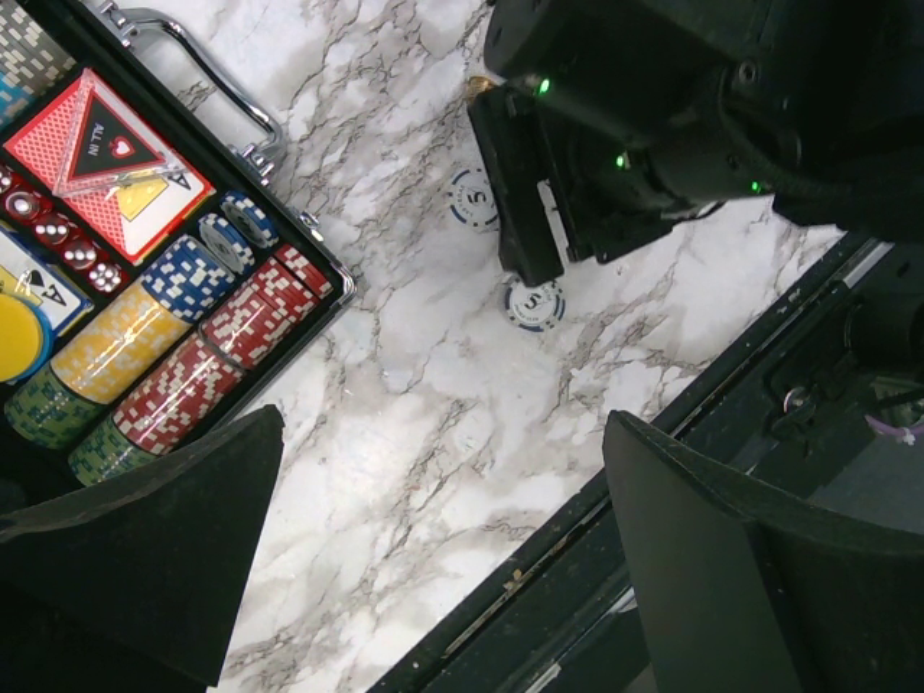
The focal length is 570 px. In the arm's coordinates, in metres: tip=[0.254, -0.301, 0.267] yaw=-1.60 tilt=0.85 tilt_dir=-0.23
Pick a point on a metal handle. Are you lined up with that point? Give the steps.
Metal handle: pixel (130, 25)
Going straight down, the gripper lands at: (377, 365)
Offset right in the image ≈ -0.140 m
Offset up in the image ≈ 0.199 m
Image right, in the arm's axes = (cos(yaw), sin(yaw)) = (cos(-1.60), sin(-1.60)) = (-0.029, -1.000)
Image up, in the arm's axes = (-sin(yaw), cos(yaw)) = (1.000, -0.029)
Move = offset right × image right + offset up × image up = -0.140 × (-0.029, -1.000) + 0.199 × (1.000, -0.029) = (0.203, 0.134) m
Goal = tip + move = (0.254, -0.301) + (0.203, 0.134) = (0.457, -0.167) m
Distance to move = √(0.203² + 0.134²) = 0.243 m
Lined up (within 0.02 m)? 0.243 ≥ 0.02, so no
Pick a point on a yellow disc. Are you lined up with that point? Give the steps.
Yellow disc: pixel (20, 328)
Going straight down, the gripper lands at: (377, 365)
Offset right in the image ≈ -0.200 m
Offset up in the image ≈ 0.026 m
Image right, in the arm's axes = (cos(yaw), sin(yaw)) = (cos(-1.60), sin(-1.60)) = (-0.029, -1.000)
Image up, in the arm's axes = (-sin(yaw), cos(yaw)) = (1.000, -0.029)
Move = offset right × image right + offset up × image up = -0.200 × (-0.029, -1.000) + 0.026 × (1.000, -0.029) = (0.032, 0.199) m
Goal = tip + move = (0.254, -0.301) + (0.032, 0.199) = (0.286, -0.102) m
Distance to move = √(0.032² + 0.199²) = 0.202 m
Lined up (within 0.02 m)? 0.202 ≥ 0.02, so no
